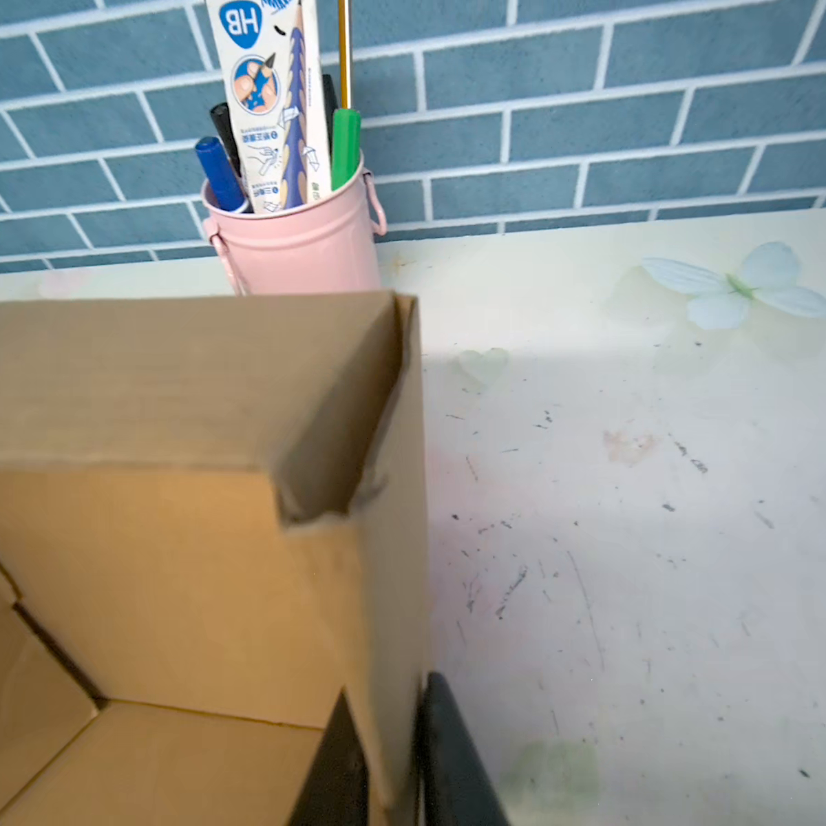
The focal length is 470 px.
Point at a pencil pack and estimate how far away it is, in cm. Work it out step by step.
Location: (265, 36)
Edges: (229, 107), (323, 99)
Apparent size = √((323 - 229)² + (107 - 99)²) = 94 px
Physical size ≈ 4.8 cm
Distance = focal length · physical size / apparent size = 470 · 4.8 / 94 = 24.0 cm
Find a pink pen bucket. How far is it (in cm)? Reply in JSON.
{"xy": [302, 250], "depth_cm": 25.8}
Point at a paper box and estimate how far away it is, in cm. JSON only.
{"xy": [123, 592], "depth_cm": 14.9}
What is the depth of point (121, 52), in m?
0.351
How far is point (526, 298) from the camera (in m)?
0.358
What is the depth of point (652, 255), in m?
0.368
